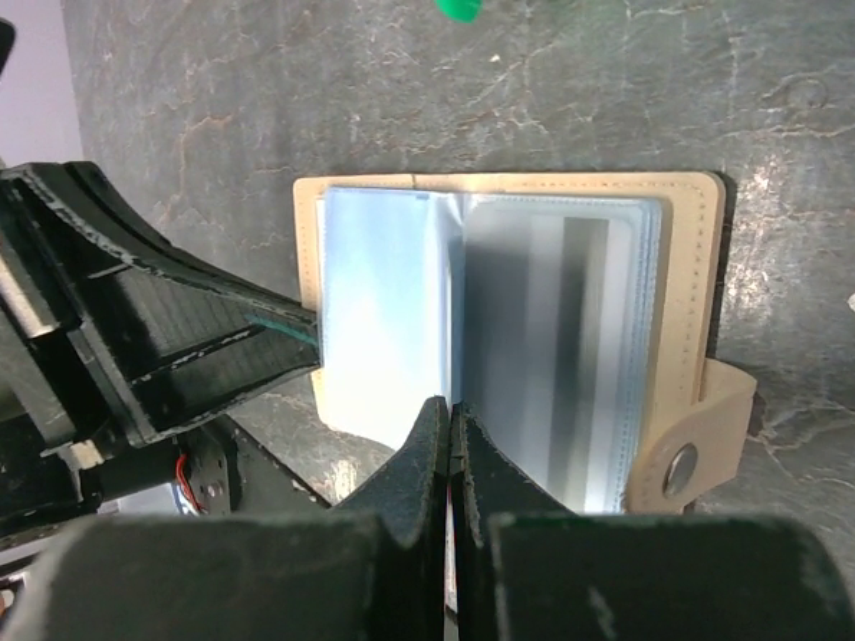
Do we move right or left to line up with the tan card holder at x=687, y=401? Right
